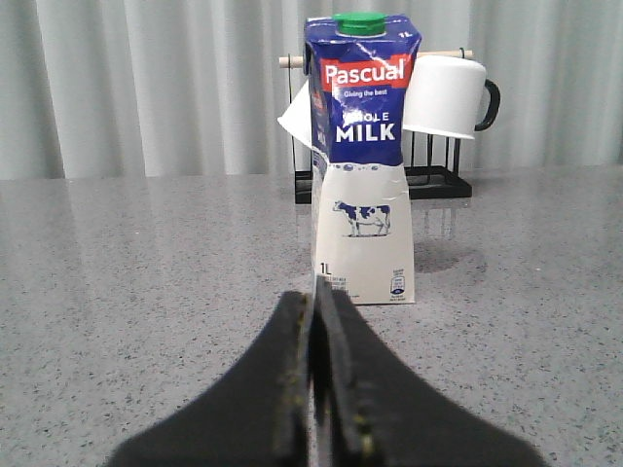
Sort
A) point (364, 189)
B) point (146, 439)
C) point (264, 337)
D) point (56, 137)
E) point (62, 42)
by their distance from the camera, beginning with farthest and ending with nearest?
point (56, 137), point (62, 42), point (364, 189), point (264, 337), point (146, 439)

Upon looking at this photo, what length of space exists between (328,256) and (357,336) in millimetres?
243

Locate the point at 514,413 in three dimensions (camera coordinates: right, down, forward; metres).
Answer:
(0.102, 0.102, 0.244)

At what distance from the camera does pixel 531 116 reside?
0.78 m

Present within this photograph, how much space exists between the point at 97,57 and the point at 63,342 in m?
0.57

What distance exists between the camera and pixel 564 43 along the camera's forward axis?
740mm

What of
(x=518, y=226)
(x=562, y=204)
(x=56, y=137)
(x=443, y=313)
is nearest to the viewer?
(x=443, y=313)

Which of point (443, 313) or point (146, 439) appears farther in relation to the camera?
point (443, 313)

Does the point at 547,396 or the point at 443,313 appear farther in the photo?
the point at 443,313

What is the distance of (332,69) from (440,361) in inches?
7.44

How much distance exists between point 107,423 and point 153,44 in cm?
62.8

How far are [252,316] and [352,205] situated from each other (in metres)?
0.11

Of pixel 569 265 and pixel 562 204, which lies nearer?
pixel 569 265

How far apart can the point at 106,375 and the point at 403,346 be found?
0.18 m

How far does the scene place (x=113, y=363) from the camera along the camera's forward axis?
0.969 ft

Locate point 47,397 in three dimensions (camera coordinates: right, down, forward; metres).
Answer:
(-0.147, 0.103, 0.267)

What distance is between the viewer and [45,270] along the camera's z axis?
0.43 meters

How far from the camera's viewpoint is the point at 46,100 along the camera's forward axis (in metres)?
0.78

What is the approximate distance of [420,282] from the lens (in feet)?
1.27

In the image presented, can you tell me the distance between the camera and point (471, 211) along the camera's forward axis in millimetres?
564

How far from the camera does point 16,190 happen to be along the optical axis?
73.7 centimetres

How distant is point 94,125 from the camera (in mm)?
781

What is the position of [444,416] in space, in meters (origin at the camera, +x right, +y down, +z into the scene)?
(0.018, 0.028, 0.065)
